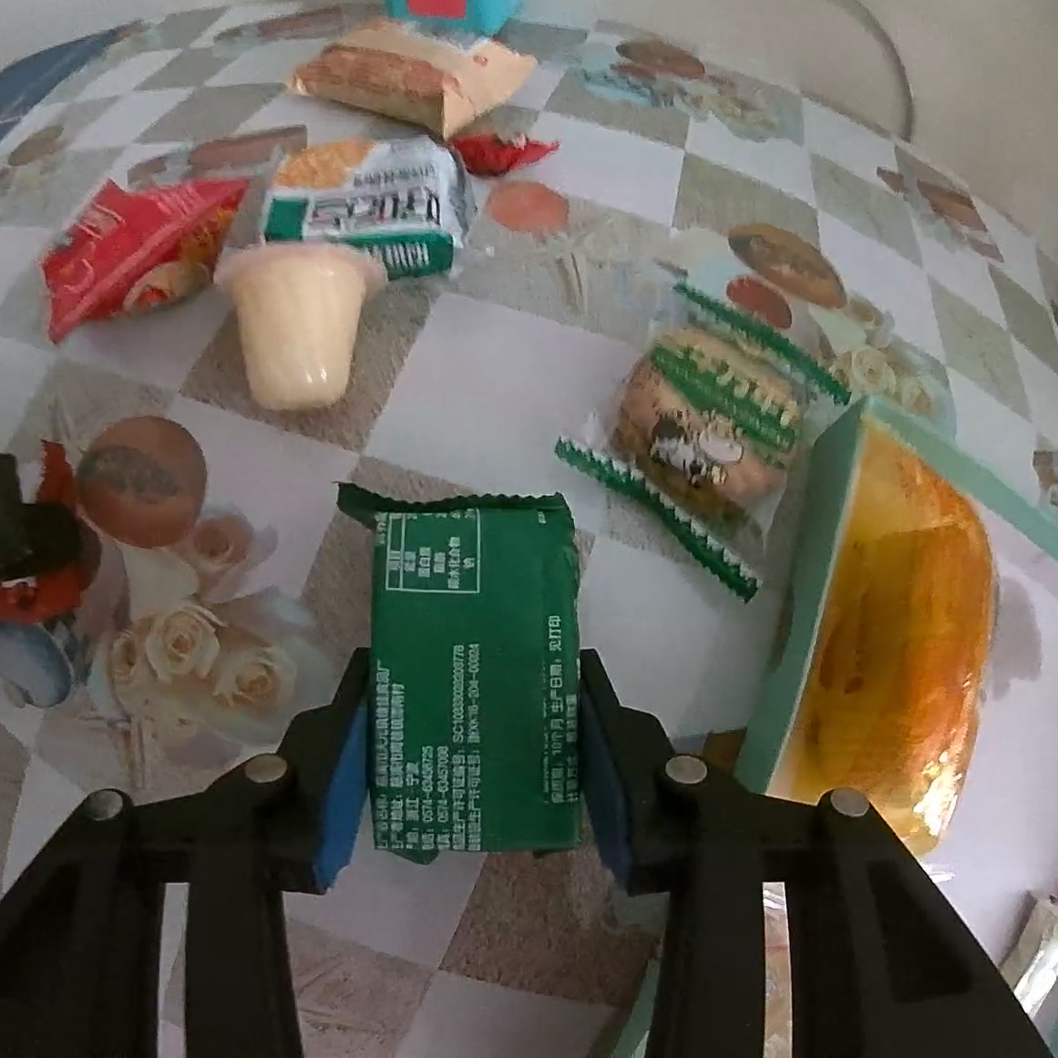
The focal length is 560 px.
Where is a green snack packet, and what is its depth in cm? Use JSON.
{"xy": [477, 675], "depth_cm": 10.0}
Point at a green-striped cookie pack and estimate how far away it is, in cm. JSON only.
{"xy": [713, 420], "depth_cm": 13.1}
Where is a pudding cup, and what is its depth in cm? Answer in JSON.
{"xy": [299, 330], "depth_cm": 13.1}
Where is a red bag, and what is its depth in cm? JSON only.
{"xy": [129, 255], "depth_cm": 12.4}
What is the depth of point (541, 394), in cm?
15.5
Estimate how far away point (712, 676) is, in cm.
13.1
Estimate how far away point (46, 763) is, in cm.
11.9
